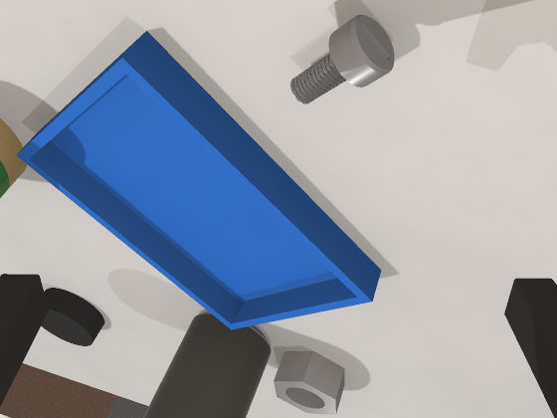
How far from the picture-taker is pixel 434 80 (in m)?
0.179

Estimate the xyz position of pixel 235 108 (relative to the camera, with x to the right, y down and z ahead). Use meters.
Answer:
(-0.017, -0.038, 0.217)

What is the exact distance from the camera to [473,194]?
20.8cm

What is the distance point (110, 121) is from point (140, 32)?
0.051 metres

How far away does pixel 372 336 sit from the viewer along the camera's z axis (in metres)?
0.306

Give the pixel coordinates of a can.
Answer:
(207, 384)

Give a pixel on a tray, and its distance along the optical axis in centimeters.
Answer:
(196, 196), 26.2 centimeters

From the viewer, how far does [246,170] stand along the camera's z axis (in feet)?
0.716

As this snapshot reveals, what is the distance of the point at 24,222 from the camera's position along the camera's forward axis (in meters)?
0.347

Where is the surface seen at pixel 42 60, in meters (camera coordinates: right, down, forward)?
(-0.097, -0.061, 0.234)

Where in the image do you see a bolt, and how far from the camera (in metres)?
(349, 60), 0.162 metres

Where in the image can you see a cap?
(72, 317)

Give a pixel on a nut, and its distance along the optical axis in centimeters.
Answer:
(310, 378), 33.2 centimeters

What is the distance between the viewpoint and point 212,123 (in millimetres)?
213

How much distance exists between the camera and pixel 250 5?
181 mm

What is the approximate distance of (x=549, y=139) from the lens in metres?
0.180
